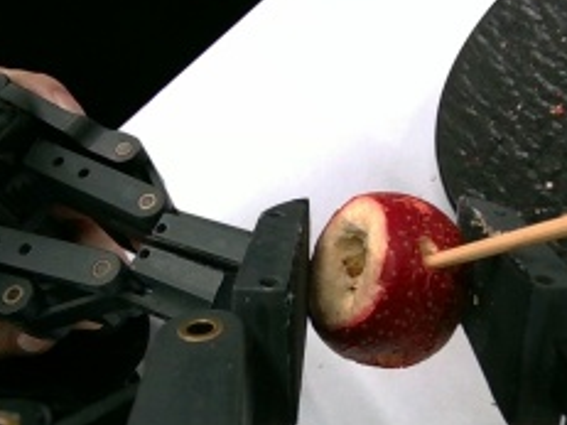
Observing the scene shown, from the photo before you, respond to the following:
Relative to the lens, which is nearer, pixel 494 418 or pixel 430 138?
pixel 494 418

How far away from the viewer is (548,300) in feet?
0.222

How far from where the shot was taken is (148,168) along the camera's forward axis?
15.9 cm

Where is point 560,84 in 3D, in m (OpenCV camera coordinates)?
(0.103, -0.047, 0.187)

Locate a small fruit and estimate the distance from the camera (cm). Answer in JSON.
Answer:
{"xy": [384, 278], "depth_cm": 8.3}

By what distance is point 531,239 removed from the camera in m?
0.071

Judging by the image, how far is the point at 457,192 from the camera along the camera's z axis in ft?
0.574

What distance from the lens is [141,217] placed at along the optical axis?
14.4cm

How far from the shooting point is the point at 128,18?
27.64 inches

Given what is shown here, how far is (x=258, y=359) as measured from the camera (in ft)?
0.242

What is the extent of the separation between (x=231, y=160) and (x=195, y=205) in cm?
3.7

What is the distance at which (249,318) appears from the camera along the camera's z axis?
74 millimetres

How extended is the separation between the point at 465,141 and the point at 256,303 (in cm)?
14.1

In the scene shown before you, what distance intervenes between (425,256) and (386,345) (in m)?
0.015

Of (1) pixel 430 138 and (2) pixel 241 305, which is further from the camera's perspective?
(1) pixel 430 138

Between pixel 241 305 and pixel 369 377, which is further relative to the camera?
pixel 369 377

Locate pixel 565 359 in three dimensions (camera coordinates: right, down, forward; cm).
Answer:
(3.7, 2.0, 6.6)

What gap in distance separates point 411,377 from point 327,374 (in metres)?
0.035
